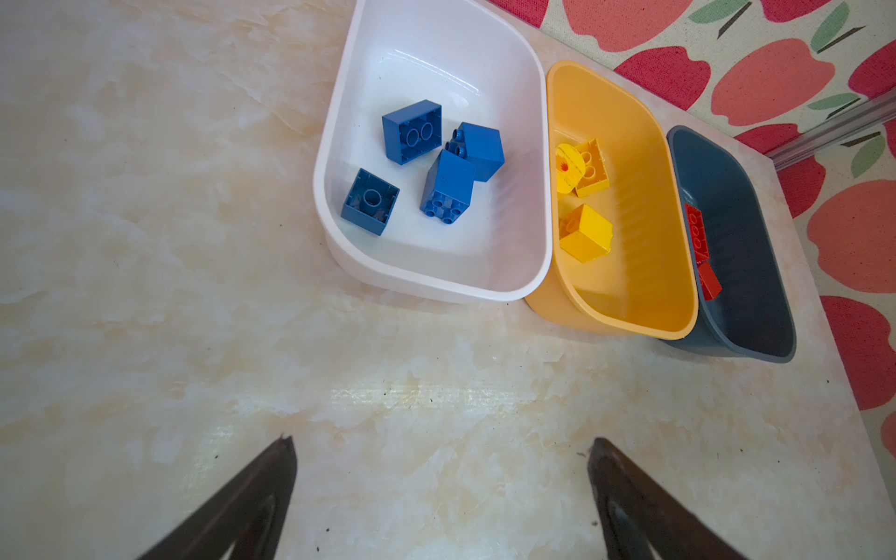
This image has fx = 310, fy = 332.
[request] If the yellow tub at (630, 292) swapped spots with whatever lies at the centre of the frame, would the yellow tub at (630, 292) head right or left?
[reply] Left.
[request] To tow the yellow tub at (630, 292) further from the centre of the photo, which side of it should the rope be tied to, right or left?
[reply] Right.
